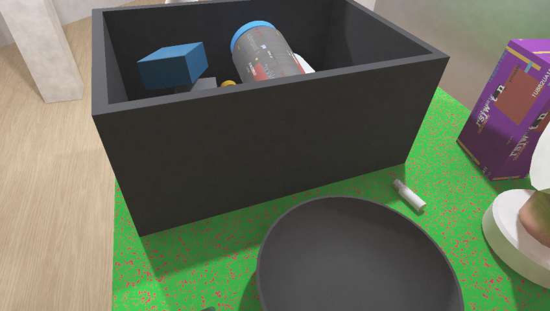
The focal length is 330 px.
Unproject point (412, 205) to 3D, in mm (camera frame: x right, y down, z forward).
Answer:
(179, 65, 430)

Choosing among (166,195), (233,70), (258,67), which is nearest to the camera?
(166,195)

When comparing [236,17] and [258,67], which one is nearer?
[258,67]

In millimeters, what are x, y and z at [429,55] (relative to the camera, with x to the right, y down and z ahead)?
(180, -116, 384)

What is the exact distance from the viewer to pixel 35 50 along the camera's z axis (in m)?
1.483

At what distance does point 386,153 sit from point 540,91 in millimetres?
189

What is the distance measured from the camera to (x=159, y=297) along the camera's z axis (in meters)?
0.329

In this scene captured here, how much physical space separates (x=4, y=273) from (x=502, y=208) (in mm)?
1272

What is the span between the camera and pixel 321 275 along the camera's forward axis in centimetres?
35.1

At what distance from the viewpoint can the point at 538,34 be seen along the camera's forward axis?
63.7cm

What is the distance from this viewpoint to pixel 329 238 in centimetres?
37.8

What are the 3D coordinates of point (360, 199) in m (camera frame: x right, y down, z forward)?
(0.097, 0.051, 0.376)

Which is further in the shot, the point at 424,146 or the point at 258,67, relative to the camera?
the point at 424,146

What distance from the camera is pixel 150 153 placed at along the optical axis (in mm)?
311

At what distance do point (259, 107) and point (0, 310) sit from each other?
106.1 cm

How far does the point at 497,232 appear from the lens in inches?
14.84

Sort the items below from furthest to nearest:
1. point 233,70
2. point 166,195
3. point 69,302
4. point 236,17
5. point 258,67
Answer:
point 69,302, point 233,70, point 236,17, point 258,67, point 166,195

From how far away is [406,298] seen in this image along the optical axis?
33.2 cm

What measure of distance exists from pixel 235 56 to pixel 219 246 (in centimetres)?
25.1

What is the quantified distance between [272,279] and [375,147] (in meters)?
0.226

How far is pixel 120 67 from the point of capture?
0.493m

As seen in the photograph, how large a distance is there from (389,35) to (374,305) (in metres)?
0.341

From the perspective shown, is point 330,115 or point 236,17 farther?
point 236,17
